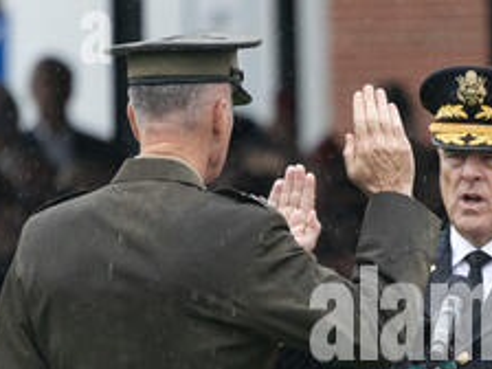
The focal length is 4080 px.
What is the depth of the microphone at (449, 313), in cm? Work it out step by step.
Opposite edges: (457, 274), (437, 361)
Real size parallel to the image plane ≈ 17.8 cm
Apparent size = √((457 − 437)² + (361 − 274)²) = 89 px
Depth = focal length × real size ÷ apparent size = 4080 × 17.8 ÷ 89 = 816.0 cm
